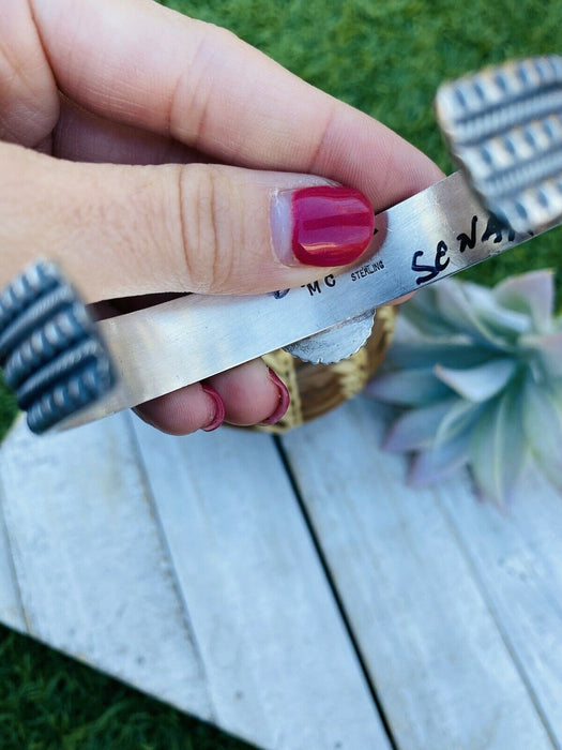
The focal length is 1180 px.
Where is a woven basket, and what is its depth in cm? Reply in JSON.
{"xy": [328, 377], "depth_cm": 37.1}
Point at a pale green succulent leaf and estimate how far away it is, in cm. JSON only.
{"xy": [499, 447], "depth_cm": 36.5}
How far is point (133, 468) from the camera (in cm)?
41.3
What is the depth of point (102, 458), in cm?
41.6
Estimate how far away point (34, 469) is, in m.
0.416
